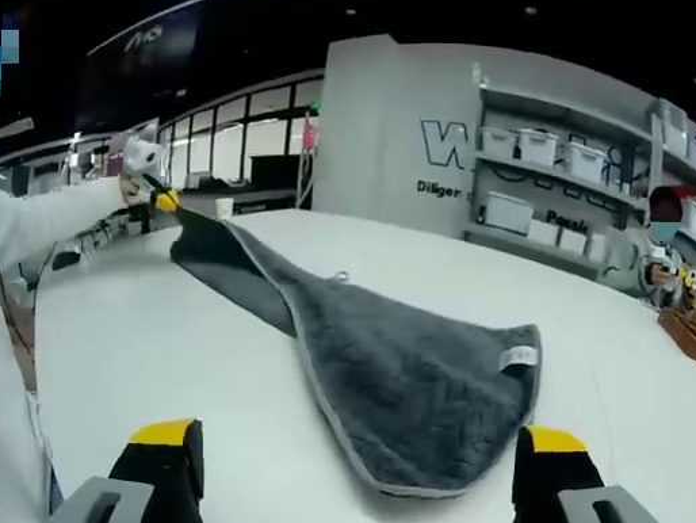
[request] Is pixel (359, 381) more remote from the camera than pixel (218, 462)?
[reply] yes
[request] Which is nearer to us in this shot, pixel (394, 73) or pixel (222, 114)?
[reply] pixel (394, 73)
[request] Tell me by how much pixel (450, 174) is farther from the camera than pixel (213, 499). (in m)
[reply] 2.422
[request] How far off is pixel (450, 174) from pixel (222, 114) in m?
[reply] 4.392
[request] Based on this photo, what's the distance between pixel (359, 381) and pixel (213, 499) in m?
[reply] 0.162
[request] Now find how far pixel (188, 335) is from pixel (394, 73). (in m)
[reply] 3.084
